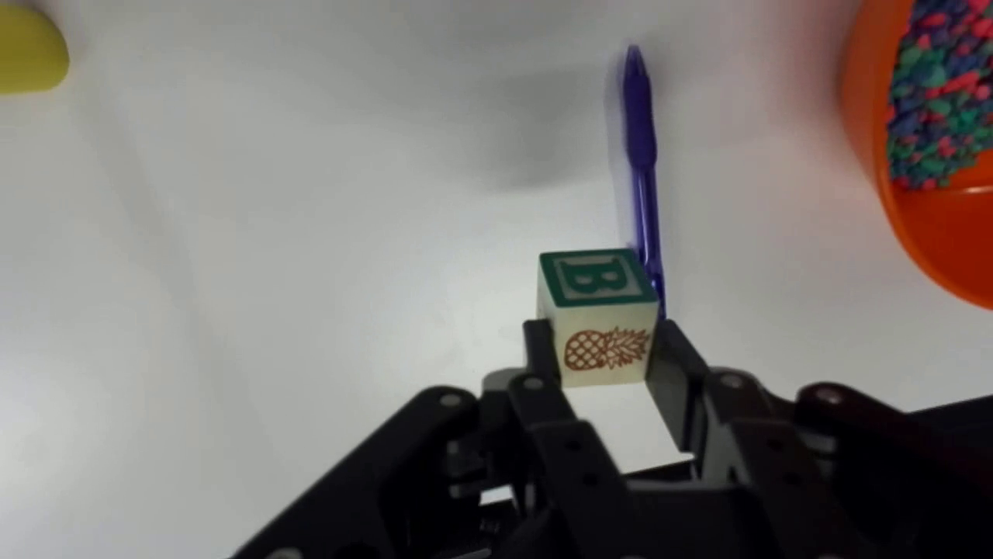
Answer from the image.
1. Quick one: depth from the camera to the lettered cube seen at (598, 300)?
6.1 inches
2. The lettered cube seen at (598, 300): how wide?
1.2 inches
